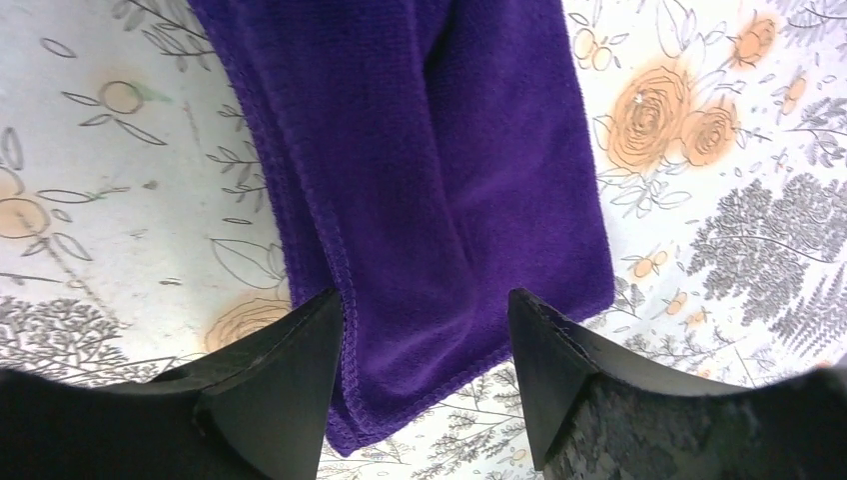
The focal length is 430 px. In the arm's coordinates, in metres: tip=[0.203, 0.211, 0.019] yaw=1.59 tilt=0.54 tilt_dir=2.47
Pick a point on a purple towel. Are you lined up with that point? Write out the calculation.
Purple towel: at (410, 97)
Going straight down, the gripper lands at: (424, 295)
Offset right in the picture ≈ -0.004 m
Offset up in the picture ≈ 0.065 m
Picture right, in the arm's axes = (cos(yaw), sin(yaw)) = (cos(1.59), sin(1.59)) = (-0.019, 1.000)
Picture up, in the arm's axes = (-sin(yaw), cos(yaw)) = (-1.000, -0.019)
Move = offset right · picture right + offset up · picture up = -0.004 · (-0.019, 1.000) + 0.065 · (-1.000, -0.019) = (-0.065, -0.005) m
Target = tip + move = (0.203, 0.211) + (-0.065, -0.005) = (0.138, 0.206) m
Length of the move = √((-0.065)² + (-0.005)²) = 0.065 m
Lined up (within 0.02 m)? 0.065 ≥ 0.02, so no
